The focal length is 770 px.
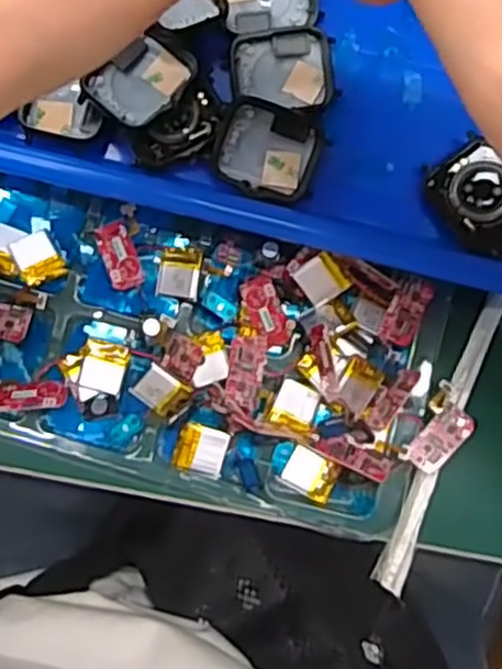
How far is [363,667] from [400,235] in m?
0.234

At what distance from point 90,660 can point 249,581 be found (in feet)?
0.305

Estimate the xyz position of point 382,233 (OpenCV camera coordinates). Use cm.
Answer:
(5.6, -4.3, 33.0)

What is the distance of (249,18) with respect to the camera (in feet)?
1.046

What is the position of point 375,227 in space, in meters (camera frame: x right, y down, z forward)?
(0.053, -0.046, 0.329)

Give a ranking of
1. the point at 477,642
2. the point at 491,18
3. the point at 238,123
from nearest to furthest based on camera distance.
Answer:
the point at 491,18 → the point at 238,123 → the point at 477,642

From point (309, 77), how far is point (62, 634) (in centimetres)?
29.9

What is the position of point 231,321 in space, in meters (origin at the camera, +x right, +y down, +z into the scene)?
(-0.008, -0.006, 0.321)

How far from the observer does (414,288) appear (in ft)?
1.056

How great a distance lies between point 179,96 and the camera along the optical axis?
29.9 centimetres

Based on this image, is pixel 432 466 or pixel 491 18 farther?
pixel 432 466

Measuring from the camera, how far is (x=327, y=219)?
32.5 centimetres

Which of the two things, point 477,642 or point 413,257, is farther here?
point 477,642

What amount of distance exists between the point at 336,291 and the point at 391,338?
3.0 centimetres

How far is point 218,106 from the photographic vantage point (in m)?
0.309

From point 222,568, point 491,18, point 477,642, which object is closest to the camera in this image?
point 491,18

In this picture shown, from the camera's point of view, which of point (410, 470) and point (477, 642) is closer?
point (410, 470)

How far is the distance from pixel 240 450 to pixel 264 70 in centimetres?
16.0

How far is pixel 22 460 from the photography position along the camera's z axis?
32.1cm

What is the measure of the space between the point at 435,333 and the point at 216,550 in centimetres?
19.1

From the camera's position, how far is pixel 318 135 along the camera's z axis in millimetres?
313

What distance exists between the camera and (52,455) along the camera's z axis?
1.050 feet

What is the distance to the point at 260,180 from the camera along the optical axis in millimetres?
317
